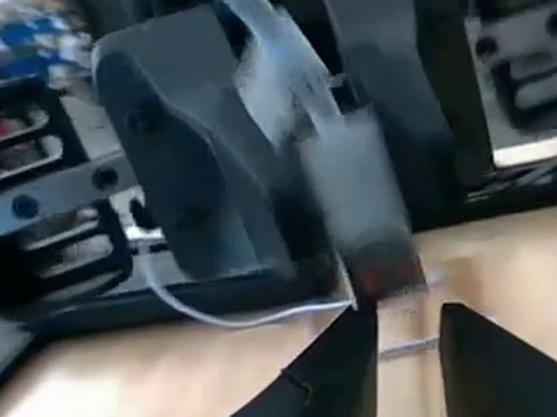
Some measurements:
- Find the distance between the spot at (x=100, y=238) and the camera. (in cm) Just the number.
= 15.9
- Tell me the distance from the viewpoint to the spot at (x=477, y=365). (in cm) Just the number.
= 7.6
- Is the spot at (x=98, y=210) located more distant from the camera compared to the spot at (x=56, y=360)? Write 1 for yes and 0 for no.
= 0
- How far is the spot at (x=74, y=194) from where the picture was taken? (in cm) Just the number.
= 14.3
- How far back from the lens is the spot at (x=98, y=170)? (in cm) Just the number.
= 14.3
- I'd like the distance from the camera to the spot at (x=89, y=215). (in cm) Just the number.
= 15.6
